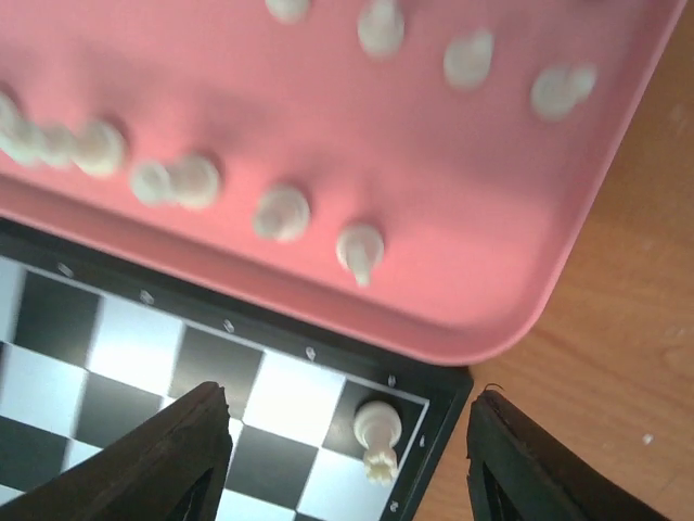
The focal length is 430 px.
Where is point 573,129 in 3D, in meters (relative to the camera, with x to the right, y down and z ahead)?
(0.080, -0.046, 0.150)

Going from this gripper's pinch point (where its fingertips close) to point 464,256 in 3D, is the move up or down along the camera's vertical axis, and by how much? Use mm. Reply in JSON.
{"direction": "up", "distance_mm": 35}

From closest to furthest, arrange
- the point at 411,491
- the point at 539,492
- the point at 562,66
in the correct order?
the point at 539,492 → the point at 562,66 → the point at 411,491

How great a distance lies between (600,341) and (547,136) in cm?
8.4

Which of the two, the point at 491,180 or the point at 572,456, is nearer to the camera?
the point at 572,456

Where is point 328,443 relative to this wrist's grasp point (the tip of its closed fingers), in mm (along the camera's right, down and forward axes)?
(-9, 37, 69)

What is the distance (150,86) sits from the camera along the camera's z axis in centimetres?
15.3

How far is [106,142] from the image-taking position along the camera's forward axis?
0.151 m

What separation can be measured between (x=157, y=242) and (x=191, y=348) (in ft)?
0.138

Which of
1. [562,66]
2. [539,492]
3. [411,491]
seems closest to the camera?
[539,492]

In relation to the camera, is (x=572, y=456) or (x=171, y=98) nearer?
(x=572, y=456)

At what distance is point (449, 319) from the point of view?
0.166m

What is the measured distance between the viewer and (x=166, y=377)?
0.161m

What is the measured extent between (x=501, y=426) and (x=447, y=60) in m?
0.119

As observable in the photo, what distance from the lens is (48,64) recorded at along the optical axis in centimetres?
15.3

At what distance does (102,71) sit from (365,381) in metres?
0.149

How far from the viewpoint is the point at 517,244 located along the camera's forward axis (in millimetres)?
159

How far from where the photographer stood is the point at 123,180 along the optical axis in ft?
0.527

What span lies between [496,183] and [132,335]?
0.146 meters

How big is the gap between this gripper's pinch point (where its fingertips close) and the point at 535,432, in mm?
40

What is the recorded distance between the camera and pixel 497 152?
15.3 cm

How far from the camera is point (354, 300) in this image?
0.542 feet

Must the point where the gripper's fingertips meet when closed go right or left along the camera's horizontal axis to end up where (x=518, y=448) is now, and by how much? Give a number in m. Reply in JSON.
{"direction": "right", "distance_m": 0.027}

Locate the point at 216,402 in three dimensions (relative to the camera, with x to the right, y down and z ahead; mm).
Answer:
(-27, 29, 85)

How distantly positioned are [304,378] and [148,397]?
2.43 inches

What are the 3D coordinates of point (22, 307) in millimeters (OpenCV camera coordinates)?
(-122, 18, 158)

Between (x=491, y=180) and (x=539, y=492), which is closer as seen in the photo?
(x=539, y=492)
